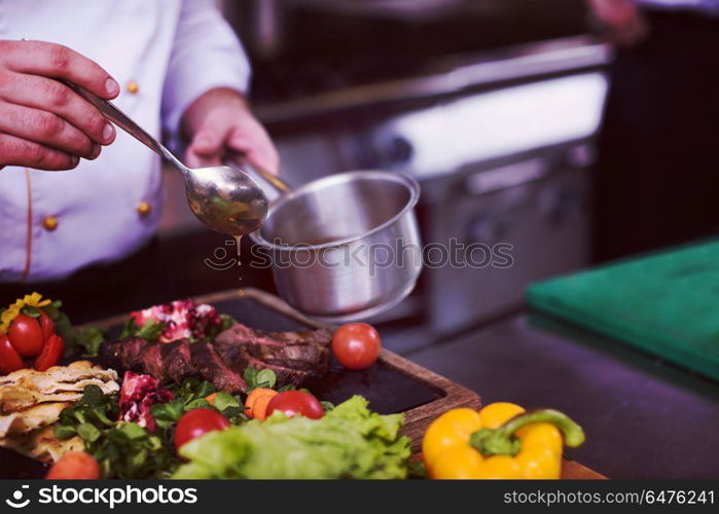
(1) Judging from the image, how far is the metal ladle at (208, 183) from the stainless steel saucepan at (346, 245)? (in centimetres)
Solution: 11.7 centimetres.
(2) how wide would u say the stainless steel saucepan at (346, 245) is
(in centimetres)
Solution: 12.4 centimetres.
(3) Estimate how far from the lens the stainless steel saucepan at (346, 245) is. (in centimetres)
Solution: 101.5 centimetres.
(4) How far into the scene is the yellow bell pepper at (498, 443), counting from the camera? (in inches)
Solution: 32.8 inches.
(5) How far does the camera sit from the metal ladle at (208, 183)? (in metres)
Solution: 0.979 metres.
